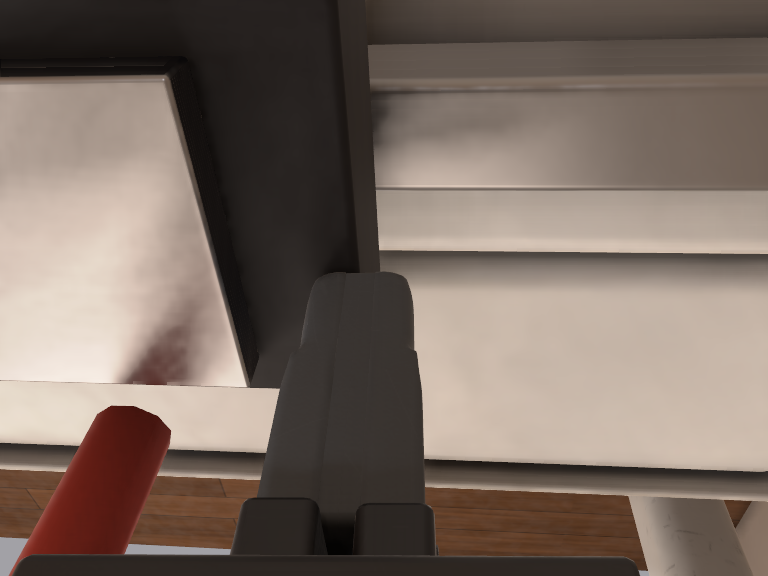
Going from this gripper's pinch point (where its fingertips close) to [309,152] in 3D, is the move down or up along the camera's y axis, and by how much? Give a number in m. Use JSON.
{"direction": "up", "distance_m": 0.027}

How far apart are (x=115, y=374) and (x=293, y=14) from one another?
0.087m

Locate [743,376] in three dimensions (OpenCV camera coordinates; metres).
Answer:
(0.138, 0.034, 0.233)

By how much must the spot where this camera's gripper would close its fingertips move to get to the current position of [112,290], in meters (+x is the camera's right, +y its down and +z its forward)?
(-0.049, -0.003, -0.011)

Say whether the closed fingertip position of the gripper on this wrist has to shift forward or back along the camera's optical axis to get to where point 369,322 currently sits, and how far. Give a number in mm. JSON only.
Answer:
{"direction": "back", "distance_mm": 18}

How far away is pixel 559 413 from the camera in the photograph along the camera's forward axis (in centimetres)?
25.4

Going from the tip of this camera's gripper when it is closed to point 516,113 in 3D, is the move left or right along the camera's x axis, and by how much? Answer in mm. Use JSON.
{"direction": "right", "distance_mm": 36}

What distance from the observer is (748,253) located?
205 millimetres

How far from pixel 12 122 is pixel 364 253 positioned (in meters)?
0.069

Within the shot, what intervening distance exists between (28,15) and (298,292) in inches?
2.65

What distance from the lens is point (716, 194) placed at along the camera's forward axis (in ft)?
0.610

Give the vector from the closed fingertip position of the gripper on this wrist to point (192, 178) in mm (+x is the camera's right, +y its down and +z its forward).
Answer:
(-28, -21, -28)

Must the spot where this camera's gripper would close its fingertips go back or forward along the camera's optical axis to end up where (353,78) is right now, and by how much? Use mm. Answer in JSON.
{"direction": "back", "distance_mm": 18}

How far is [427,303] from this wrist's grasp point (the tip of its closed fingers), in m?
0.094

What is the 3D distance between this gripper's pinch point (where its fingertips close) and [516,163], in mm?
55

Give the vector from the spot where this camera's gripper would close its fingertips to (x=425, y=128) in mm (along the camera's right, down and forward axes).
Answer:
(14, -42, 17)

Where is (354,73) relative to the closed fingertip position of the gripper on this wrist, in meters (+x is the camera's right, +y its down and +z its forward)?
(-0.001, -0.043, -0.016)

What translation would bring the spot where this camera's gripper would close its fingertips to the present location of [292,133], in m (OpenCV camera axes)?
(-0.012, -0.030, -0.024)

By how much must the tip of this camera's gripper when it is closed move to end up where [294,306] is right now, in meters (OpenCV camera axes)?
(-0.015, 0.001, 0.002)

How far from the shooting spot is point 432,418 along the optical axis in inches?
10.32
